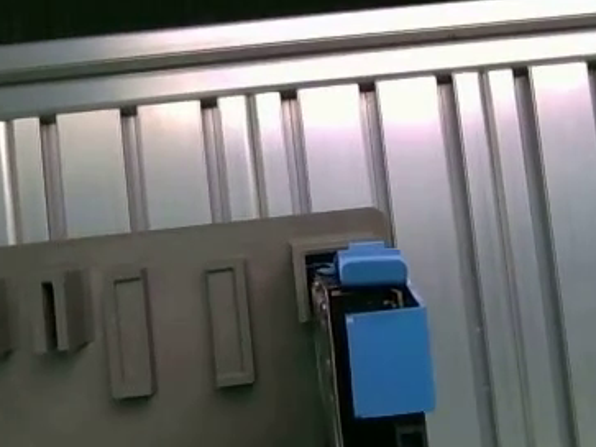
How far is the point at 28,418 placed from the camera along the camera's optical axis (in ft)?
1.028

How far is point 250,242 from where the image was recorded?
313 millimetres

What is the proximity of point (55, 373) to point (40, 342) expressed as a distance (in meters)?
0.029

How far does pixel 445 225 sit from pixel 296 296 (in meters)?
0.083

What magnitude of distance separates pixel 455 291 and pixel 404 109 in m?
0.094

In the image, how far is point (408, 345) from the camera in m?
0.157

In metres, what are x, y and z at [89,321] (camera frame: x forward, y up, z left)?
(0.308, -0.045, 0.096)

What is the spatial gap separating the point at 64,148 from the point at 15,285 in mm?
68

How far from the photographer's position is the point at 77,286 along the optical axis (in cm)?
30.4

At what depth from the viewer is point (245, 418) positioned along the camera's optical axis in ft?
1.019

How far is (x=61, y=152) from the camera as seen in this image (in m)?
0.323

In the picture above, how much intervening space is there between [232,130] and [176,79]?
0.037 meters

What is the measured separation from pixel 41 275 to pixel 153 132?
84mm

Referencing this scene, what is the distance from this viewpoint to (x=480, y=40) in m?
0.323

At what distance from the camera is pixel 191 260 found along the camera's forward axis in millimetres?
313

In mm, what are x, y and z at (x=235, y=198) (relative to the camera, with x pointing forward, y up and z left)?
(321, 13, 30)

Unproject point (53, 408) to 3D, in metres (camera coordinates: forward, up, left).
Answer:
(0.313, -0.086, 0.114)

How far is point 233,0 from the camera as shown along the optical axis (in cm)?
113.9
